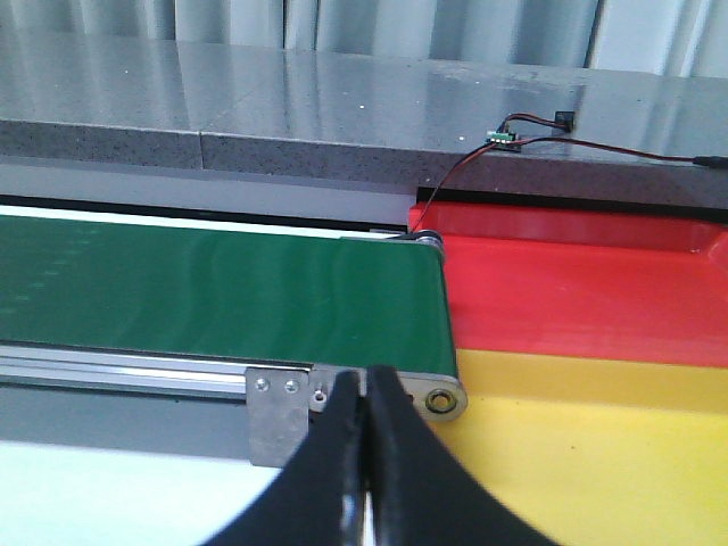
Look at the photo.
What depth would a depth sensor at the camera report for the red tray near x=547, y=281, in mm?
=> 514
Quick one: lateral offset from the jaws to the red tray, in mm?
=> right: 166
